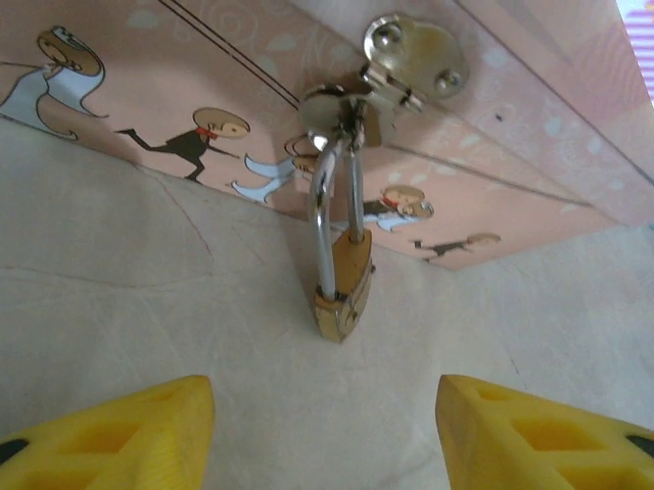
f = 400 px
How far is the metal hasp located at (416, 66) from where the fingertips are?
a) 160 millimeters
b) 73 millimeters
b

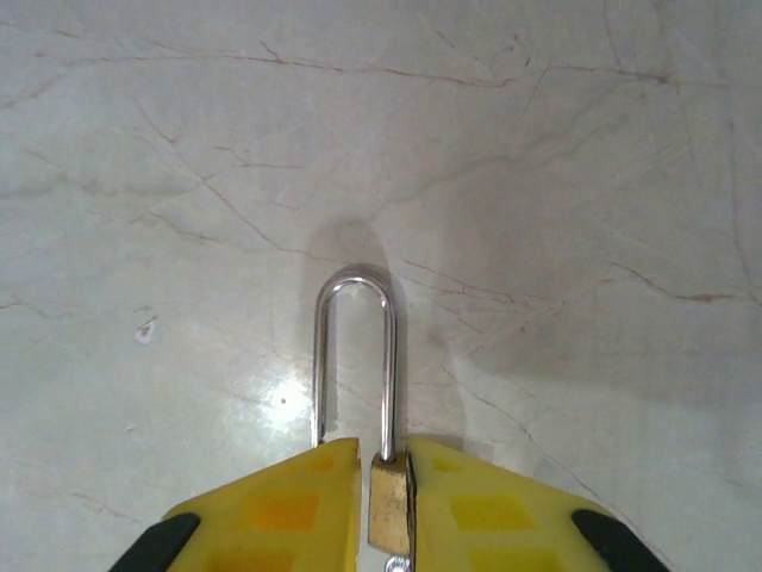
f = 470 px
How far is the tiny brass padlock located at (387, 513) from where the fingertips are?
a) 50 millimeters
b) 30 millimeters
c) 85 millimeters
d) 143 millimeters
a

